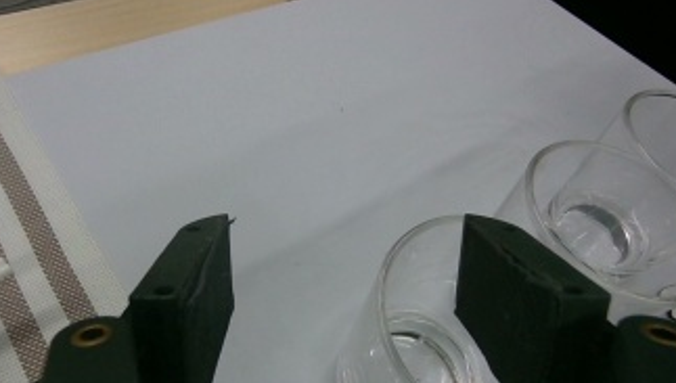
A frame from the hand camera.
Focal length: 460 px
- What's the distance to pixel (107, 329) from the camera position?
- I'd say 6.4 centimetres.
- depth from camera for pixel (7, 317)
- Approximately 18.4 centimetres.
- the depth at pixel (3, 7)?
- Approximately 129.3 centimetres.
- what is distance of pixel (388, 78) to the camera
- Maybe 33.6 centimetres.
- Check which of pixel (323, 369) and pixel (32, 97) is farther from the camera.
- It's pixel (32, 97).
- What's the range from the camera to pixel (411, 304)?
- Roughly 20.6 centimetres from the viewpoint.
